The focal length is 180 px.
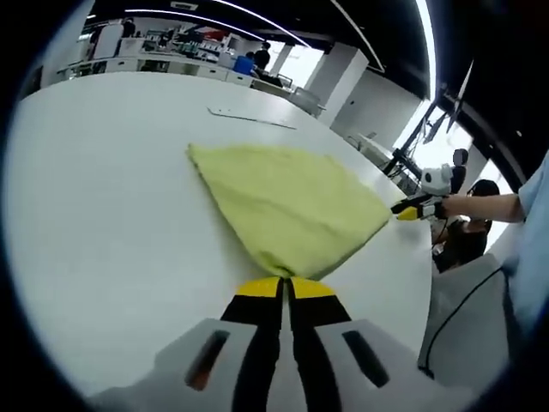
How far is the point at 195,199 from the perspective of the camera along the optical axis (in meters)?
0.165

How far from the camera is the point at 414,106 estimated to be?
10.630 ft

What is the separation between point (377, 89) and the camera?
147.28 inches

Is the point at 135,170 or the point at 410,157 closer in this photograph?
the point at 135,170

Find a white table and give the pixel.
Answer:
(104,189)

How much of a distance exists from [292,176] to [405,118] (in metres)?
4.935

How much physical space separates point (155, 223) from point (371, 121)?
510.9 centimetres

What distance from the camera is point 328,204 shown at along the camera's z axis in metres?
0.256

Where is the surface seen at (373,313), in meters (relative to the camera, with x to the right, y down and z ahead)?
(0.098, 0.121, 0.151)

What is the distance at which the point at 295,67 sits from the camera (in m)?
4.484

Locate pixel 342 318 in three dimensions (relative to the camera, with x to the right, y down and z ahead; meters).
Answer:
(0.027, 0.053, 0.067)

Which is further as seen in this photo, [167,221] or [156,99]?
[156,99]

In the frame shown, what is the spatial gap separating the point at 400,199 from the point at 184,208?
0.672 metres

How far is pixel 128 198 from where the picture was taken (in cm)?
12.2

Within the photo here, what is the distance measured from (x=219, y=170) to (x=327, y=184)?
0.185 meters

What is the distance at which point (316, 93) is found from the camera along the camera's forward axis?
362.1cm

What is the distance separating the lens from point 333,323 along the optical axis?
0.210 ft

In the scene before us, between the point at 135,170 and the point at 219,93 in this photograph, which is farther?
the point at 219,93
